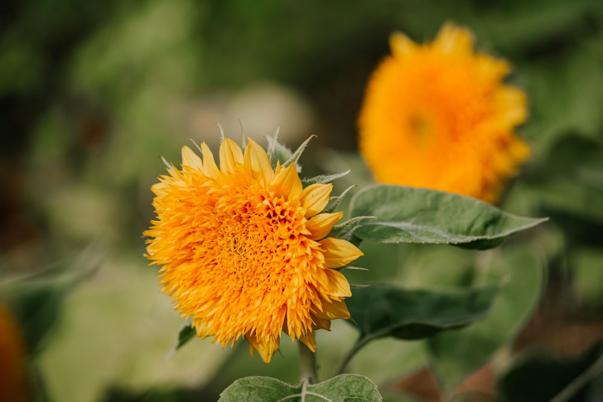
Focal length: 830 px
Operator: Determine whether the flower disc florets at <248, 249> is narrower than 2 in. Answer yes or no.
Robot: No
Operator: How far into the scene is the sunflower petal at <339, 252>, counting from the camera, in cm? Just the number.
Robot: 42.3
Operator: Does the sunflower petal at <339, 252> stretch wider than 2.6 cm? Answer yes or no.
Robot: No
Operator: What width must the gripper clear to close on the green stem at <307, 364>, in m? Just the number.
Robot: 0.009
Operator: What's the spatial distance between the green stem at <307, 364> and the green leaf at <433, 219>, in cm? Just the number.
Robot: 10.7
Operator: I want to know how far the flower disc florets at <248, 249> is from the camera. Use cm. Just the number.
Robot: 42.8
